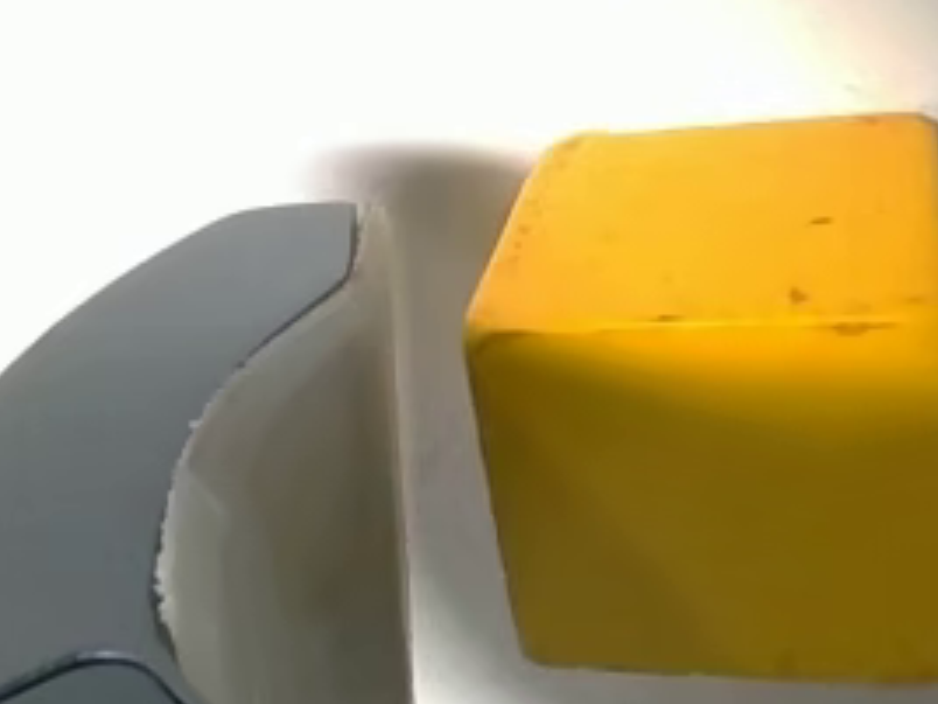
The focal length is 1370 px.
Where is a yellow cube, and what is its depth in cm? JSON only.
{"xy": [708, 344], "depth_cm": 10.6}
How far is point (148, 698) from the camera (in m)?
0.072
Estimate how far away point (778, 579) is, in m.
0.115
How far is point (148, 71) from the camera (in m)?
0.160
